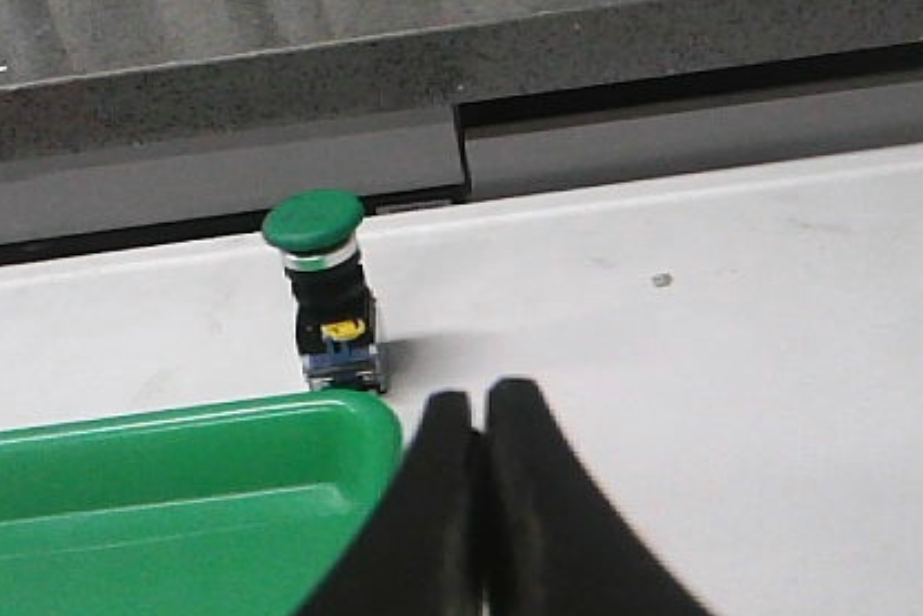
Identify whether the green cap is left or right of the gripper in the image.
That's left.
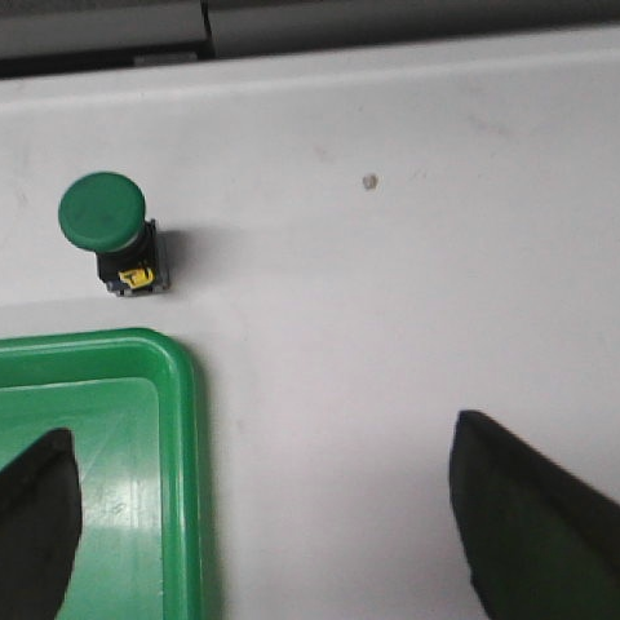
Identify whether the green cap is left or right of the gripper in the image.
That's left.
